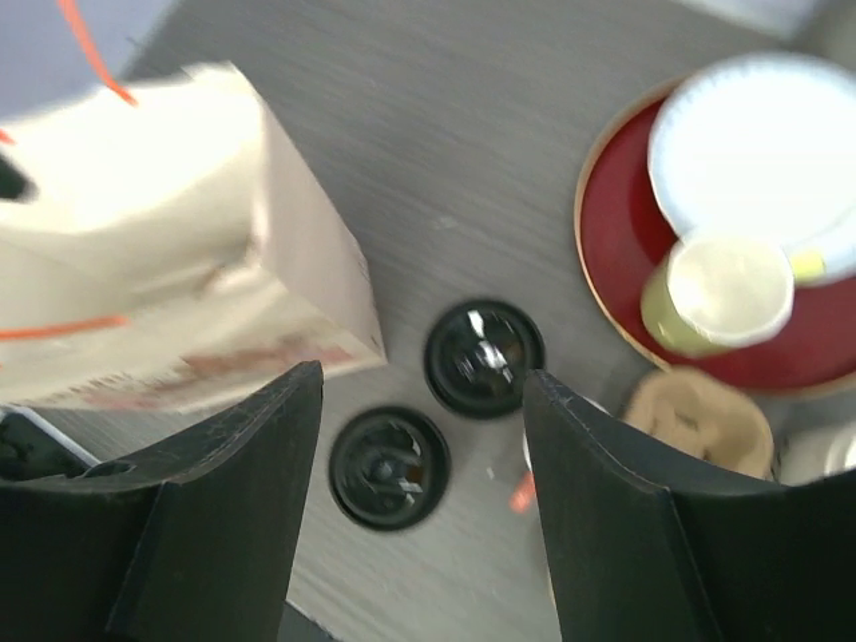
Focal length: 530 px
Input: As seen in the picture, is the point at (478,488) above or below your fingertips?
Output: Below.
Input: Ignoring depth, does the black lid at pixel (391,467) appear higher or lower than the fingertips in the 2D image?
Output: Lower.
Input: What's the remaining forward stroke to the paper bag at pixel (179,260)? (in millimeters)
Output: 215 mm.
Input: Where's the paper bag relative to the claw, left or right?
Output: Left.
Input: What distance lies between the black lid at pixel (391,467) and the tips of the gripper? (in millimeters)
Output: 227 mm.
